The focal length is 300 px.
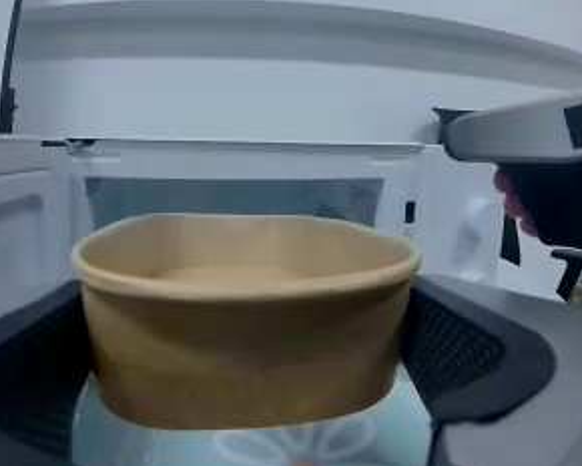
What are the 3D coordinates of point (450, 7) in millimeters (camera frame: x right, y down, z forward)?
(644, -795, 879)

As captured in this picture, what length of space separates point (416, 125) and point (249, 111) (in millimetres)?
664

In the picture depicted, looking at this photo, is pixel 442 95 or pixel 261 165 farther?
pixel 442 95

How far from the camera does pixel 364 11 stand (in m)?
0.849

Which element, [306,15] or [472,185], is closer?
[472,185]

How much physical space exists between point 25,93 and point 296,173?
1.268 metres

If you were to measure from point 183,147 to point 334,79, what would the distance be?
0.962 meters

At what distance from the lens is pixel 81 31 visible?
0.802 m

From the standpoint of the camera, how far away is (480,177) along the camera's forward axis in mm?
298

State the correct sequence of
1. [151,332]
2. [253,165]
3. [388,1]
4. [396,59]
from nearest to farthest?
[151,332]
[253,165]
[388,1]
[396,59]

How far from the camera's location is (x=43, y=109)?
867mm

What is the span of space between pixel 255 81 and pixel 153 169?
887 mm

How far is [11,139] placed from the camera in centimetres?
12.7

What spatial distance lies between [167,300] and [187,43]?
3.724 feet

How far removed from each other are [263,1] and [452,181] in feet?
2.836

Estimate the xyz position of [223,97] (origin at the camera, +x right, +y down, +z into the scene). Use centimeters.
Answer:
(-23.6, -47.4, 97.6)

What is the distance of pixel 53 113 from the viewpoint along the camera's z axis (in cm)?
88.0

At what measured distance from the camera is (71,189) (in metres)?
0.215

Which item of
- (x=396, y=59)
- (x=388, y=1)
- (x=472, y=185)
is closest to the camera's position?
(x=472, y=185)

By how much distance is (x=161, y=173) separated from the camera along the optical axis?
0.239 m

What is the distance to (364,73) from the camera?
1.034 m

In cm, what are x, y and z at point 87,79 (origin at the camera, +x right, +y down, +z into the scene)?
(-76.1, -53.3, 86.7)

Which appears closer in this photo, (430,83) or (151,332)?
(151,332)
